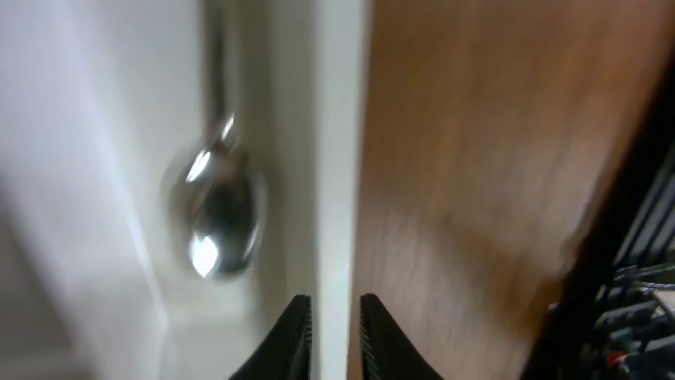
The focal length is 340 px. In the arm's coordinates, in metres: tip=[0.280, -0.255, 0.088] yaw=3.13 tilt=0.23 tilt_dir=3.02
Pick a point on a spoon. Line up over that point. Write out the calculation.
Spoon: at (224, 194)
Going straight down, the gripper lands at: (295, 172)
Offset right in the picture ≈ -0.037 m
Offset up in the picture ≈ -0.006 m
Picture right, in the arm's axes = (cos(yaw), sin(yaw)) = (cos(3.13), sin(3.13)) = (-1.000, 0.012)
Picture up, in the arm's axes = (-sin(yaw), cos(yaw)) = (-0.012, -1.000)
Move = offset right × picture right + offset up × picture up = -0.037 × (-1.000, 0.012) + (-0.006) × (-0.012, -1.000) = (0.037, 0.006) m
New position = tip + move = (0.280, -0.255) + (0.037, 0.006) = (0.317, -0.249) m
Length of the move = √(0.037² + 0.006²) = 0.037 m
Lined up to begin with (within 0.02 m)? 0.037 ≥ 0.02, so no
